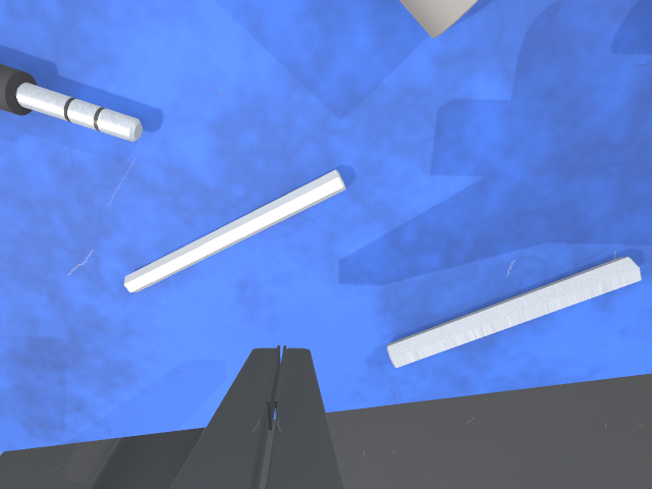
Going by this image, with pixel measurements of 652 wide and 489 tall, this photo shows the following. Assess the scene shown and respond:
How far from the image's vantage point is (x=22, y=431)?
153 millimetres

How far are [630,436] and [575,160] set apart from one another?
0.873 ft

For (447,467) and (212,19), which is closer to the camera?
(212,19)

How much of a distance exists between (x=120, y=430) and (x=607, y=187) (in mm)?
201

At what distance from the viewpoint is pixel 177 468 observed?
0.955 ft

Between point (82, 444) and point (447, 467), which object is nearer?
point (447, 467)

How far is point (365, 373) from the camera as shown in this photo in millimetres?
138

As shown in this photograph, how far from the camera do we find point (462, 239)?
0.377ft

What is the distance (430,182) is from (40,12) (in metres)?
0.113

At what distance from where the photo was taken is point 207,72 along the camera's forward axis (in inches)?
3.80

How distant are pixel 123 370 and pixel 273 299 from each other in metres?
0.068

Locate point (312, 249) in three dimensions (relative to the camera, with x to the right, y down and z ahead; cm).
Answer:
(-0.4, 0.1, 11.7)

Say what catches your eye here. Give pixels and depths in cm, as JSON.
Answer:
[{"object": "plug", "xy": [61, 106], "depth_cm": 9.2}]

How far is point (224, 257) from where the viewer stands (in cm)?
11.9

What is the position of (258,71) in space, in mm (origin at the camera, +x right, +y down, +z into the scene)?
(-18, -46, 96)

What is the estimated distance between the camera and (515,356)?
133 millimetres

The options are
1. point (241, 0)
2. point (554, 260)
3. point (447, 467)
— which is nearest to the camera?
point (241, 0)

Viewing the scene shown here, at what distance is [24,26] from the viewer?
0.093 meters
